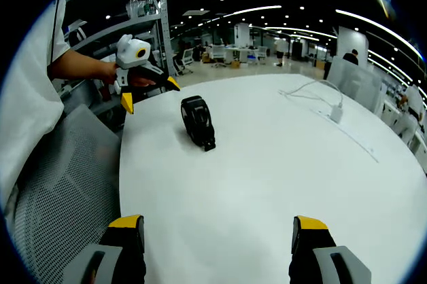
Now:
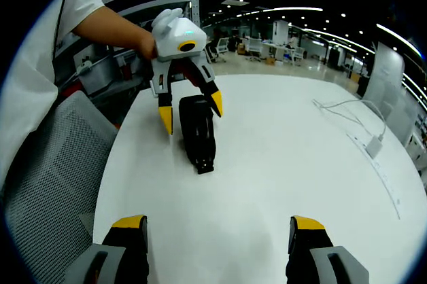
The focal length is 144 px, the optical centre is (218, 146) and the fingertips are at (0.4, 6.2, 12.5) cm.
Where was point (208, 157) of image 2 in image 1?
[210, 138]
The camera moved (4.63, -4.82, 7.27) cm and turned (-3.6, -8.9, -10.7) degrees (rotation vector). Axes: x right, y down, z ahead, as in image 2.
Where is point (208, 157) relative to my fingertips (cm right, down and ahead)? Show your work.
Same point in image 1: (210, 138)
Lens distortion: small
Corrected for the turn = (210, 138) rotated by (3.6, 8.9, 10.7) degrees = (235, 130)
Disparity in x = 235 - 208 = 27 px
Pixels from centre = 235 - 218 = 17 px
Depth = (focal length · move right - pixels from centre · move ahead) / disparity = (144 · 4.63 - 17 · 7.27) / 27 = (666.72 - 123.59) / 27 = 543.13 / 27 = 20.1 cm
Right of the camera = (x - centre x) · depth / focal length = (208 - 218) · 20.1 / 144 = -1.4 cm
Down from the camera = (y - centre y) · depth / focal length = (157 - 146) · 20.1 / 144 = 1.5 cm
Offset = (right, down, depth) - fingertips = (-1.4, 1.5, 20.1) - (0.4, 6.2, 12.5) = (-1.8, -4.7, 7.6) cm
Between the fingers? no
